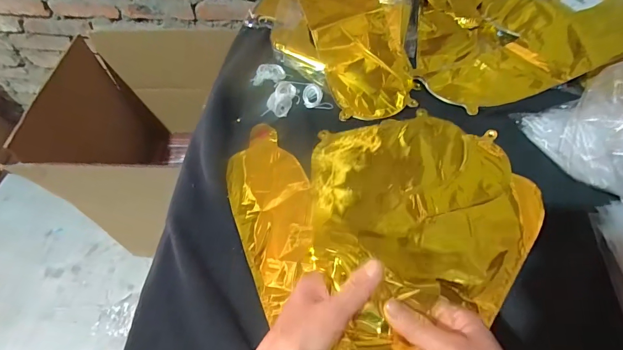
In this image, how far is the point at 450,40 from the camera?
1.946 ft

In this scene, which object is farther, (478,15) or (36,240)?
(36,240)

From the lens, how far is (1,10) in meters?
1.026

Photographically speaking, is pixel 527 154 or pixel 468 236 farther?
pixel 527 154

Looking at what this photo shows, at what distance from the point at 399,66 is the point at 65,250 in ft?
4.076

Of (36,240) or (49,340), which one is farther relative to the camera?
(36,240)

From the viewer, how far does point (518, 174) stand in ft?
1.478

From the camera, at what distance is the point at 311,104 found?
54.9 centimetres

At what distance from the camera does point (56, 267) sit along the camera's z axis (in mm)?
1152

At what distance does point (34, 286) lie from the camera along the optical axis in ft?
3.692

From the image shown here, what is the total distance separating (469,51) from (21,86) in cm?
153.9

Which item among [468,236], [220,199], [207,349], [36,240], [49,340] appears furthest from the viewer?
[36,240]

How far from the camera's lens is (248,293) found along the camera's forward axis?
0.397m

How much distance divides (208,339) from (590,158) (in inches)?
18.93

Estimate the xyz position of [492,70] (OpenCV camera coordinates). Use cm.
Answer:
(28.7, -16.6, 56.1)

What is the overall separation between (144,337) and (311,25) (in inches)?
20.35

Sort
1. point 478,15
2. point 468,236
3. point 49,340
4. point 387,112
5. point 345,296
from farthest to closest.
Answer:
point 49,340, point 478,15, point 387,112, point 468,236, point 345,296

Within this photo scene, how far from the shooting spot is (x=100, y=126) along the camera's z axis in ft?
3.267

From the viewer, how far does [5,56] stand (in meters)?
1.175

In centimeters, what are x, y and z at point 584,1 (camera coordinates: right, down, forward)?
(46.4, -29.4, 60.3)

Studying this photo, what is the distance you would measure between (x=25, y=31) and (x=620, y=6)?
148.9 cm

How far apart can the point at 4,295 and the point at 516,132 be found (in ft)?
4.784

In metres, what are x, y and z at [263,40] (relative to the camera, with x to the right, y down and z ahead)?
(-0.085, -0.237, 0.623)
